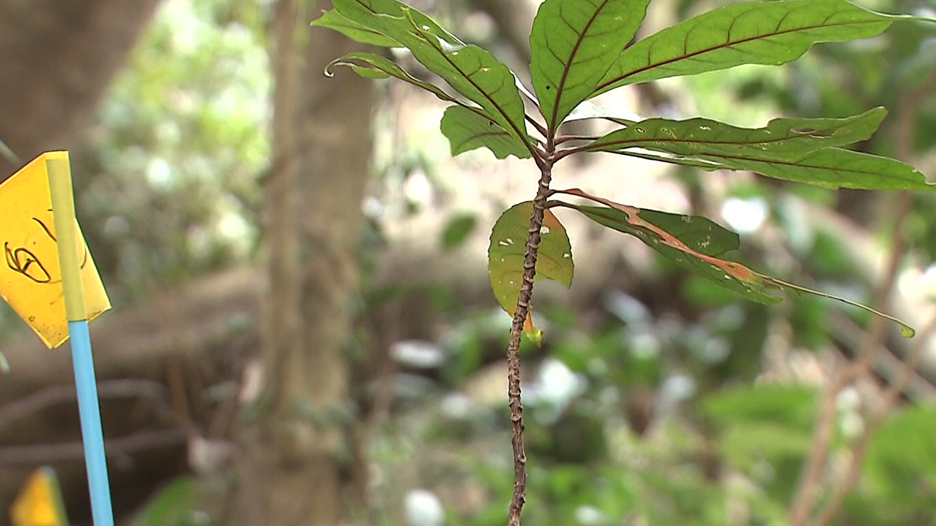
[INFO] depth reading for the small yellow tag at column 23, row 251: 18.5 inches.
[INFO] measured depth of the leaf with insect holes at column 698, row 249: 17.3 inches.
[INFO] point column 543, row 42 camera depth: 16.3 inches.
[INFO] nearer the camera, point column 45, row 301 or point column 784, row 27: Point column 784, row 27.
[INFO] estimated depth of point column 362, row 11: 16.2 inches.
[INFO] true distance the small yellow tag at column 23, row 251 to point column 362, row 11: 5.4 inches.
